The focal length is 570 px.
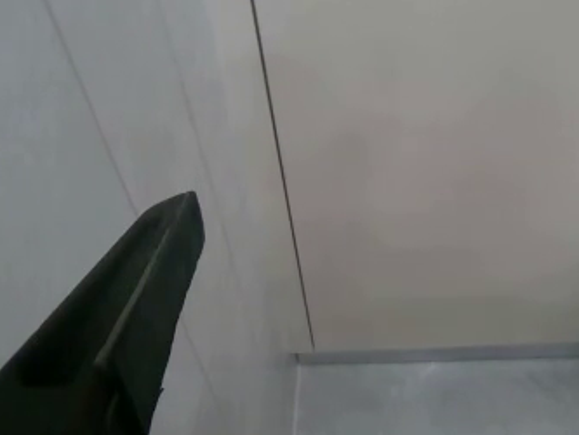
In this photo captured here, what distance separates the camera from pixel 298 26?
45.7cm

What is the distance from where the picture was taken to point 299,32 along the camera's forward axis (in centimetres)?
46.0

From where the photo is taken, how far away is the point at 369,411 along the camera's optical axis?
0.710 m

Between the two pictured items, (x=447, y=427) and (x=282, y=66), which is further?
(x=447, y=427)

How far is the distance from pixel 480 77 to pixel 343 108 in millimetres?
121

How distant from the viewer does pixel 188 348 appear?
1.183ft

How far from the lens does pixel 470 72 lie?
46.1cm

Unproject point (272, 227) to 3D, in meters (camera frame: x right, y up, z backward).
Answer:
(-0.016, -0.010, -0.604)

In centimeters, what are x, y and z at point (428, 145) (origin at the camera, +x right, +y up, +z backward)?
(12.9, 6.7, -51.5)

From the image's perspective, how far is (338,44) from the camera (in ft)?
1.518

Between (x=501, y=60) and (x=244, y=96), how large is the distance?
0.220 m

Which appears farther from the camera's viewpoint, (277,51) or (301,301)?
(301,301)

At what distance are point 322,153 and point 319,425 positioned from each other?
1.206 ft

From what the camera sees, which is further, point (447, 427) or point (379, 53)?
point (447, 427)

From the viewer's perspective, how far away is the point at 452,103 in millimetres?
484

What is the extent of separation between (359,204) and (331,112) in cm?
11.1

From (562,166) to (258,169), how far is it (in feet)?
0.954

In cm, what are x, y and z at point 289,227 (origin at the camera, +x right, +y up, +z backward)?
(0.2, -1.0, -60.1)

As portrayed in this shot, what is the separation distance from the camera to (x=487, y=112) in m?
0.484

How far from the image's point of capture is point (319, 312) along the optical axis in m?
0.695

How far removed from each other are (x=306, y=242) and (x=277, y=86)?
0.610 feet
